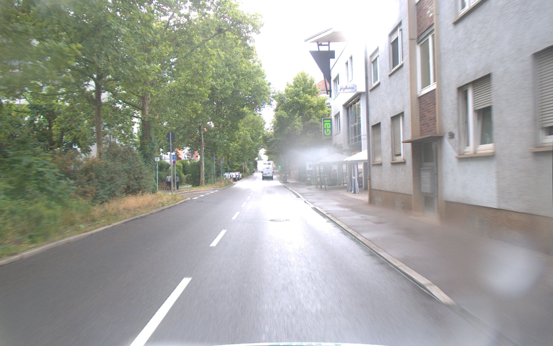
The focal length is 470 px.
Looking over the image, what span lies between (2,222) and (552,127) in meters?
9.94

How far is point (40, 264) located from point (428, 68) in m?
11.7

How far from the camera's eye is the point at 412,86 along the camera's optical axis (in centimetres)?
1444

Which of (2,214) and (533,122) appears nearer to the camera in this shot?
(533,122)

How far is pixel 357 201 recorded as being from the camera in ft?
72.2

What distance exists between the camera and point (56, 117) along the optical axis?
26617 millimetres

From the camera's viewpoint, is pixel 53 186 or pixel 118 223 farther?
pixel 118 223

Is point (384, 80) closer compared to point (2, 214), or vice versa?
point (2, 214)

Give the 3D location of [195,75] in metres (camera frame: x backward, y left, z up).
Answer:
(-29.38, 5.40, 5.68)

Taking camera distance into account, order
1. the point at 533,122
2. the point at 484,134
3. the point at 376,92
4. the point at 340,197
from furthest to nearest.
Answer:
the point at 340,197
the point at 376,92
the point at 484,134
the point at 533,122

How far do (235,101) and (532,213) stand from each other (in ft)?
157

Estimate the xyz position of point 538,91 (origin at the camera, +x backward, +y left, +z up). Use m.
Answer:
(-7.98, -4.42, 1.29)

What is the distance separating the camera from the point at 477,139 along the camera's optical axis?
10467 millimetres

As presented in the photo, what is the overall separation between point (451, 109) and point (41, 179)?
34.3ft

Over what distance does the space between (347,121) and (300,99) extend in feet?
75.3

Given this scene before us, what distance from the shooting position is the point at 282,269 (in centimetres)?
734

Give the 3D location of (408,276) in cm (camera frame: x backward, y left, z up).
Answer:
(-694, -190, -151)

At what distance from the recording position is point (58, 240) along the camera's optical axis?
10.0 meters

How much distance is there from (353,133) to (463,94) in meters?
25.2

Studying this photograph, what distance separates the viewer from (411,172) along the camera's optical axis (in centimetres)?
1507

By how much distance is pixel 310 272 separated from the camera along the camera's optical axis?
285 inches

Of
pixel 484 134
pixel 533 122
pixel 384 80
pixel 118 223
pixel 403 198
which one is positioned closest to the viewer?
pixel 533 122

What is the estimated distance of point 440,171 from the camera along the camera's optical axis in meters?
12.5
